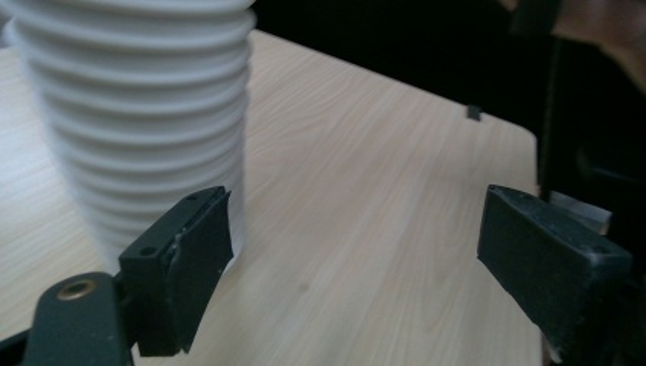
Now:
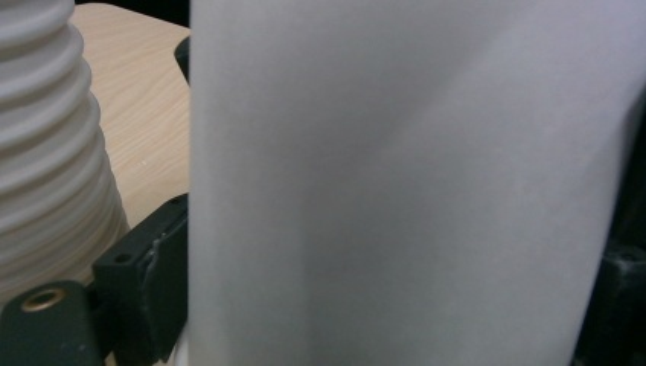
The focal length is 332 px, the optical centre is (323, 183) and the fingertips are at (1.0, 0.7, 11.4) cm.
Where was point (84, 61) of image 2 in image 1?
[250, 66]
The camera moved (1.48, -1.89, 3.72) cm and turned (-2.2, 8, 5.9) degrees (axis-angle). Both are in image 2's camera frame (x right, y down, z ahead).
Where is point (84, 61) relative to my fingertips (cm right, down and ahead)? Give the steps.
In image 1: (250, 66)
Lens distortion: small
Corrected for the turn = (250, 66) rotated by (2.2, -8, -5.9) degrees = (185, 57)
Parallax in x = 185 - 84 = 101 px
Pixels from centre = 185 - 323 = -138 px
Depth = (focal length * move right - pixels from centre * move ahead) / parallax = (332 * 1.48 - (-138) * 3.72) / 101 = (491.36 - (-513.36)) / 101 = 1004.72 / 101 = 9.9 cm
Right of the camera = (x - centre x) * depth / focal length = (84 - 323) * 9.9 / 332 = -7.1 cm
Down from the camera = (y - centre y) * depth / focal length = (61 - 183) * 9.9 / 332 = -3.6 cm
Offset = (right, down, depth) - fingertips = (-7.1, -3.6, 9.9) - (1.0, 0.7, 11.4) = (-8.1, -4.3, -1.5) cm
If I closed now, would that point be between the fingertips? no
